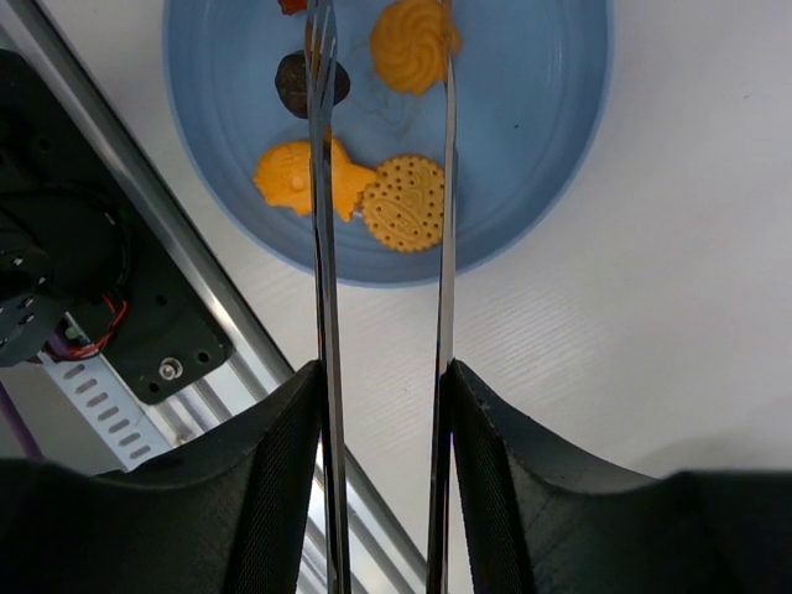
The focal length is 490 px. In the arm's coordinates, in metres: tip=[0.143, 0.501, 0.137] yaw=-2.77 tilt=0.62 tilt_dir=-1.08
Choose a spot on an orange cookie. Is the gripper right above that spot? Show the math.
Orange cookie: pixel (415, 43)
Where the gripper would land: (402, 292)
Offset right in the image: about 0.003 m
Offset up in the image: about 0.113 m
Image right, in the arm's axes = (cos(yaw), sin(yaw)) = (cos(-2.77), sin(-2.77)) = (-0.932, -0.363)
Image up, in the arm's axes = (-sin(yaw), cos(yaw)) = (0.363, -0.932)
Move = offset right * image right + offset up * image up = 0.003 * (-0.932, -0.363) + 0.113 * (0.363, -0.932) = (0.038, -0.106) m
Goal = tip + move = (0.143, 0.501) + (0.038, -0.106) = (0.181, 0.395) m
Length of the move = sqrt(0.038^2 + (-0.106)^2) = 0.113 m
Lined up (within 0.02 m)? 0.113 >= 0.02, so no
